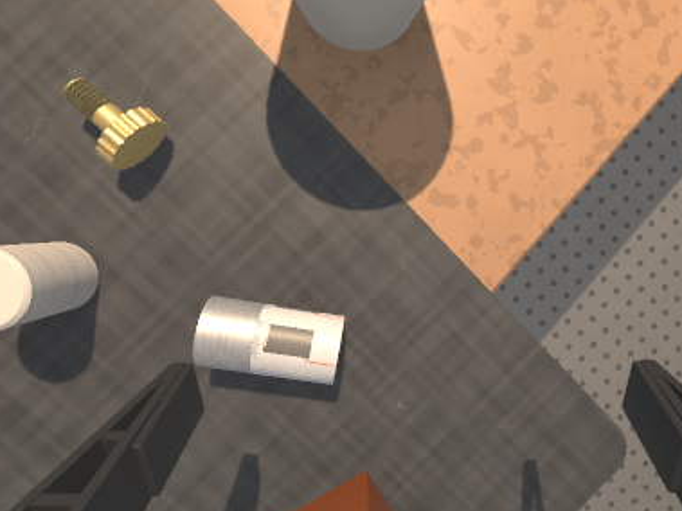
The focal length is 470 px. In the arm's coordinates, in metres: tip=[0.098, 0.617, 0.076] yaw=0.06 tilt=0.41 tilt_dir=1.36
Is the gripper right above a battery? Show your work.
Battery: pixel (269, 340)
Going straight down, the gripper lands at: (389, 317)
Gap right in the image ≈ -0.044 m
Gap up in the image ≈ -0.001 m
Image right, in the arm's axes = (cos(yaw), sin(yaw)) = (cos(0.06), sin(0.06)) = (0.998, 0.060)
Image up, in the arm's axes = (-sin(yaw), cos(yaw)) = (-0.060, 0.998)
Move = gap right × image right + gap up × image up = -0.044 × (0.998, 0.060) + (-0.001) × (-0.060, 0.998) = (-0.044, -0.004) m
New position = tip + move = (0.098, 0.617) + (-0.044, -0.004) = (0.054, 0.613) m
Length of the move = √((-0.044)² + (-0.004)²) = 0.044 m
Lined up (within 0.02 m)? 0.044 ≥ 0.02, so no
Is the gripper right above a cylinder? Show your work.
Cylinder: pixel (15, 283)
Going straight down, the gripper lands at: (389, 317)
Gap right in the image ≈ -0.115 m
Gap up in the image ≈ 0.022 m
Image right, in the arm's axes = (cos(yaw), sin(yaw)) = (cos(0.06), sin(0.06)) = (0.998, 0.060)
Image up, in the arm's axes = (-sin(yaw), cos(yaw)) = (-0.060, 0.998)
Move = gap right × image right + gap up × image up = -0.115 × (0.998, 0.060) + 0.022 × (-0.060, 0.998) = (-0.116, 0.015) m
New position = tip + move = (0.098, 0.617) + (-0.116, 0.015) = (-0.018, 0.632) m
Length of the move = √((-0.116)² + 0.015²) = 0.117 m
Lined up (within 0.02 m)? 0.117 ≥ 0.02, so no
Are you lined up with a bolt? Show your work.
Bolt: pixel (121, 132)
Going straight down, the gripper lands at: (389, 317)
Gap right in the image ≈ -0.091 m
Gap up in the image ≈ 0.071 m
Image right, in the arm's axes = (cos(yaw), sin(yaw)) = (cos(0.06), sin(0.06)) = (0.998, 0.060)
Image up, in the arm's axes = (-sin(yaw), cos(yaw)) = (-0.060, 0.998)
Move = gap right × image right + gap up × image up = -0.091 × (0.998, 0.060) + 0.071 × (-0.060, 0.998) = (-0.095, 0.065) m
New position = tip + move = (0.098, 0.617) + (-0.095, 0.065) = (0.003, 0.682) m
Length of the move = √((-0.095)² + 0.065²) = 0.115 m
Lined up (within 0.02 m)? 0.115 ≥ 0.02, so no
